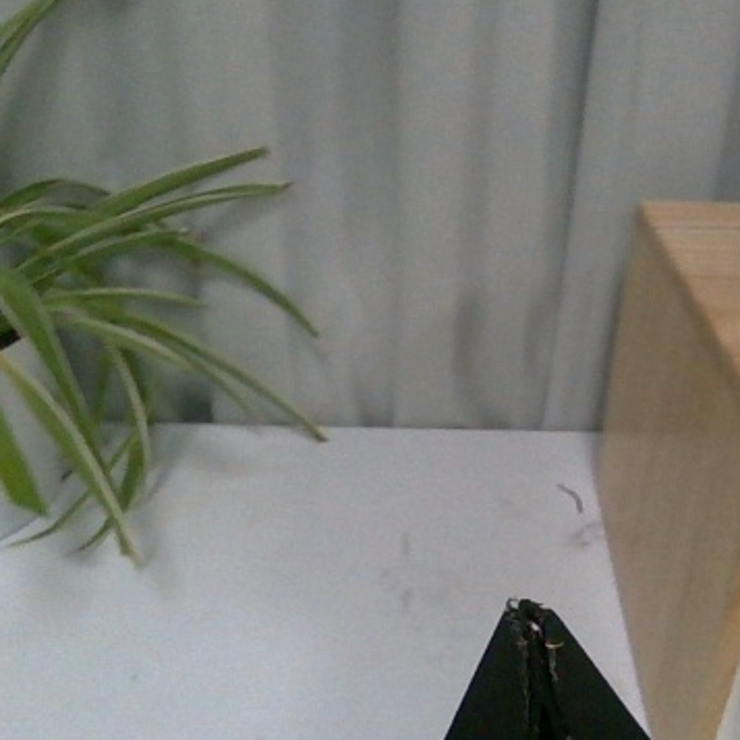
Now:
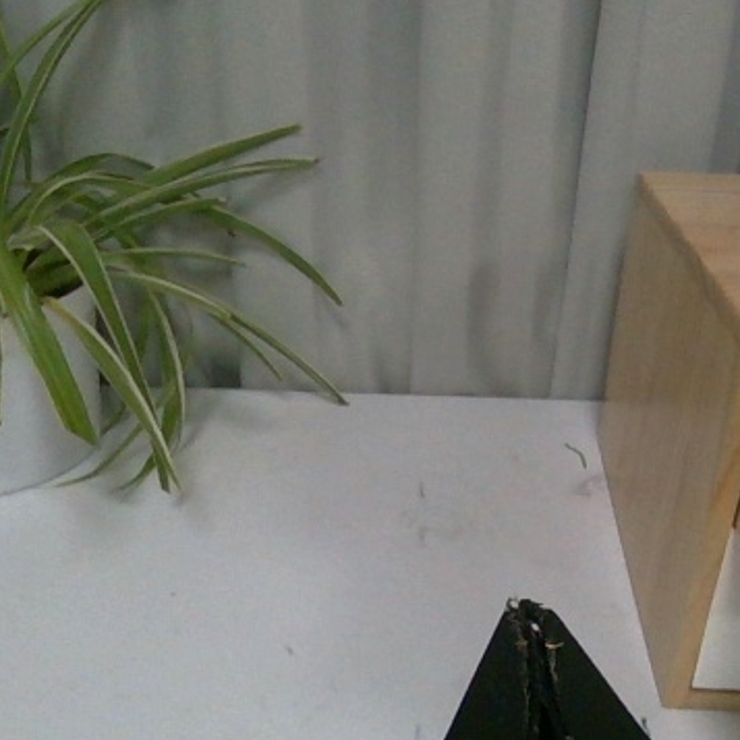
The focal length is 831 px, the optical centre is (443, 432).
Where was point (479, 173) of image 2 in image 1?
[465, 197]
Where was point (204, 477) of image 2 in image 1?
[170, 532]
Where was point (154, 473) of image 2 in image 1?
[113, 533]
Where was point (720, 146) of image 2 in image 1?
[725, 167]
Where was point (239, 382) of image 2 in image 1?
[210, 416]
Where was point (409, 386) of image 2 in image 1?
[393, 419]
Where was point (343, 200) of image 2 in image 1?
[316, 226]
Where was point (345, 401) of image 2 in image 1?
[324, 437]
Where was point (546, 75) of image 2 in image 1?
[536, 92]
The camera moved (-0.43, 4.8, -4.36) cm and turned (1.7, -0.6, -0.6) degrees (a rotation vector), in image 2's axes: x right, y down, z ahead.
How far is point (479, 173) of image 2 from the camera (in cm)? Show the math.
In image 1: (465, 197)
Lens distortion: small
With the camera's turn undone = (465, 197) rotated by (-1.7, 0.6, 0.6) degrees = (476, 224)
Disparity in y = 224 - 173 = 51 px
Pixels from centre = 224 - 432 = -208 px
Depth = (focal length * move down - pixels from centre * move ahead) / disparity = (831 * 4.8 - (-208) * (-4.36)) / 51 = (3988.8 - 906.88) / 51 = 3081.92 / 51 = 60.4 cm
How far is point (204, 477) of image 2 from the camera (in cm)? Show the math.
In image 1: (170, 532)
Lens distortion: small
With the camera's turn undone = (170, 532) rotated by (-1.7, 0.6, 0.6) degrees = (177, 554)
Disparity in y = 554 - 477 = 77 px
Pixels from centre = 554 - 432 = 122 px
Depth = (focal length * move down - pixels from centre * move ahead) / disparity = (831 * 4.8 - 122 * (-4.36)) / 77 = (3988.8 - (-531.92)) / 77 = 4520.72 / 77 = 58.7 cm
